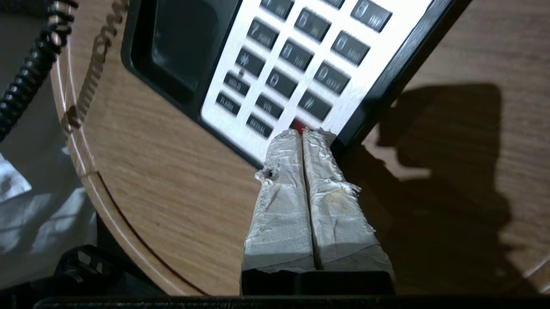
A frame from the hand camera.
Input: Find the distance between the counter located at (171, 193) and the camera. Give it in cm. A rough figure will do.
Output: It's about 21 centimeters away.
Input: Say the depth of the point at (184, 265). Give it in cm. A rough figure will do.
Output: 23 centimeters from the camera.
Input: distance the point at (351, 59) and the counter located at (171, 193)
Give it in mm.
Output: Straight line: 166 millimeters.
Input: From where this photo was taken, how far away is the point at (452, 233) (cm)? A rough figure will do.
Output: It's roughly 15 centimeters from the lens.
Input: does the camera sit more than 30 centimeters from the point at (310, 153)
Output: no
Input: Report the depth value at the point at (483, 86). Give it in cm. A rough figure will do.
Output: Approximately 13 centimeters.
